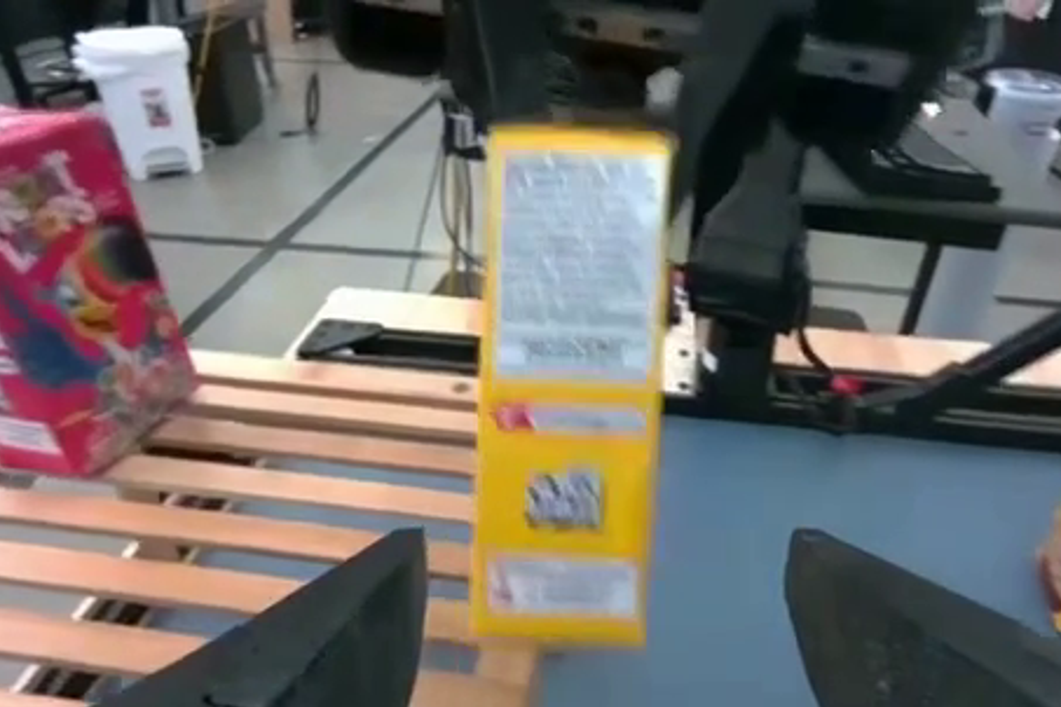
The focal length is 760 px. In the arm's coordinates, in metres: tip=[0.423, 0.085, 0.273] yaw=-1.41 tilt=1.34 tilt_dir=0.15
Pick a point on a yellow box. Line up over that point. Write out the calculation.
Yellow box: pixel (577, 385)
Going straight down, the gripper lands: below the image
Offset right in the image ≈ -0.002 m
Offset up in the image ≈ 0.070 m
Image right, in the arm's axes = (cos(yaw), sin(yaw)) = (cos(-1.41), sin(-1.41)) = (0.160, -0.987)
Image up, in the arm's axes = (-sin(yaw), cos(yaw)) = (0.987, 0.160)
Move = offset right * image right + offset up * image up = -0.002 * (0.160, -0.987) + 0.070 * (0.987, 0.160) = (0.069, 0.013) m
New position = tip + move = (0.423, 0.085) + (0.069, 0.013) = (0.492, 0.098) m
Distance to move = sqrt(0.069^2 + 0.013^2) = 0.070 m
Already lined up (within 0.02 m)? 0.070 >= 0.02, so no
